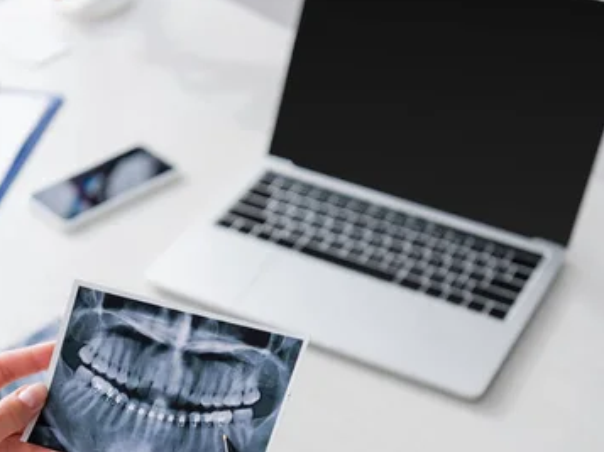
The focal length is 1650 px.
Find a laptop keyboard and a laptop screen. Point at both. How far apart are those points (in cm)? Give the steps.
Laptop keyboard: at (384, 244), depth: about 136.8 cm
Laptop screen: at (450, 88), depth: about 136.0 cm
Offset across the image: about 13.9 cm
Depth offset = 136.8 - 136.0 = 0.8 cm
Distance = sqrt(offset across the image^2 + depth offset^2) = sqrt(13.9^2 + 0.8^2) = 13.9 cm
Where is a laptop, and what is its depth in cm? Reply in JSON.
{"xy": [417, 166], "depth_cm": 138.9}
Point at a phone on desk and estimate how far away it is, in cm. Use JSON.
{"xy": [104, 187], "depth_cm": 142.9}
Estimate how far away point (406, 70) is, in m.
1.372
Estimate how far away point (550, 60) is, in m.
1.324
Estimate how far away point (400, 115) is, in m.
1.381
